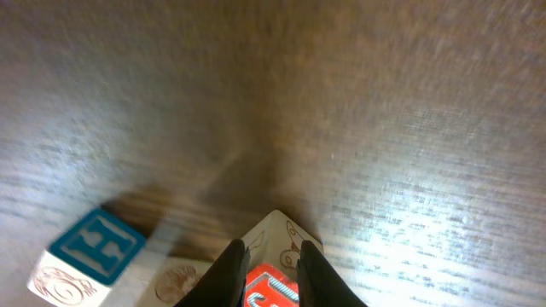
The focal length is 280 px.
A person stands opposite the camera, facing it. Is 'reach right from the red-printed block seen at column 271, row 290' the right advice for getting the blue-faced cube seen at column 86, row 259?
yes
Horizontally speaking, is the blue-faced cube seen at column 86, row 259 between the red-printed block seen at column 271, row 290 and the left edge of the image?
yes
